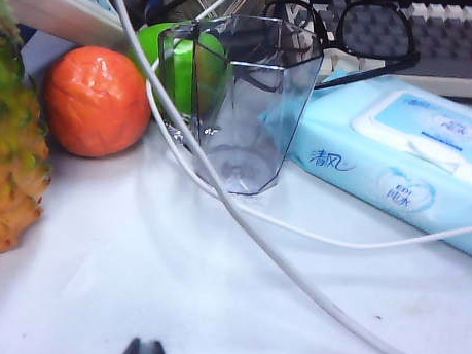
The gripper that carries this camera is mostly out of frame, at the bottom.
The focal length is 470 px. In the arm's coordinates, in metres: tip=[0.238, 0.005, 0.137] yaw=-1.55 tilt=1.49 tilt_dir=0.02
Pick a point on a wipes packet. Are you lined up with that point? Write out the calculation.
Wipes packet: at (413, 165)
Spot straight below the gripper: below the picture
Offset right in the picture ≈ 0.148 m
Offset up in the picture ≈ 0.189 m
Picture right, in the arm's axes = (cos(yaw), sin(yaw)) = (cos(-1.55), sin(-1.55)) = (0.021, -1.000)
Picture up, in the arm's axes = (-sin(yaw), cos(yaw)) = (1.000, 0.021)
Move = offset right × picture right + offset up × picture up = 0.148 × (0.021, -1.000) + 0.189 × (1.000, 0.021) = (0.192, -0.144) m
Target = tip + move = (0.238, 0.005) + (0.192, -0.144) = (0.430, -0.139) m
Distance to move = √(0.192² + (-0.144)²) = 0.240 m
Lined up (within 0.02 m)? 0.240 ≥ 0.02, so no
